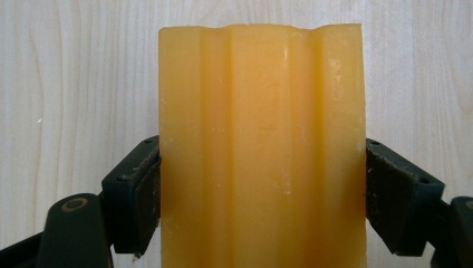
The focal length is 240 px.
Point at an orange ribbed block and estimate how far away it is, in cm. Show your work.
Position in the image: (262, 146)
Edges: (160, 146), (365, 146)
Size in the image = 365 - 160 = 205 px
Real size ≈ 6.6 cm
Distance = focal length * real size / size in the image = 240 * 6.6 / 205 = 7.7 cm
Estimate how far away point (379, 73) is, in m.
0.167
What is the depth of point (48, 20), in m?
0.174
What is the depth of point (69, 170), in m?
0.171
